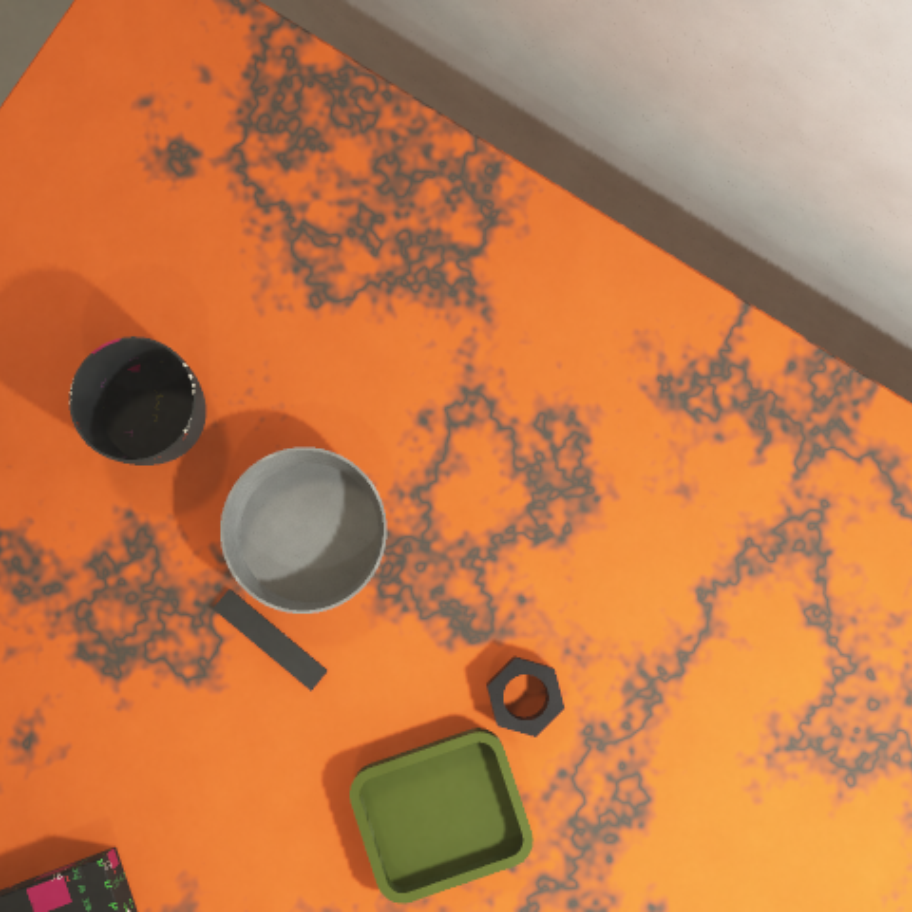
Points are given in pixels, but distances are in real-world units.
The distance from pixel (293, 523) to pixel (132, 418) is 111 millimeters.
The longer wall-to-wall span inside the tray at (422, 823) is 78 millimeters.
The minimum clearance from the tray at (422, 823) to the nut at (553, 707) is 6 millimeters.
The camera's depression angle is 84 degrees.
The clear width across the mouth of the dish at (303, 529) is 88 millimeters.
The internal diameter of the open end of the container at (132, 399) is 65 millimeters.
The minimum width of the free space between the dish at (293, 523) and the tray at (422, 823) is 89 millimeters.
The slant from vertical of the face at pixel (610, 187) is 0 degrees.
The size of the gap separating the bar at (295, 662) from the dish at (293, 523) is 11 millimeters.
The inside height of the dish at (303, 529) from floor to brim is 31 millimeters.
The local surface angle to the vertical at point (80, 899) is 90 degrees.
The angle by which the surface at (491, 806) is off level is 0 degrees.
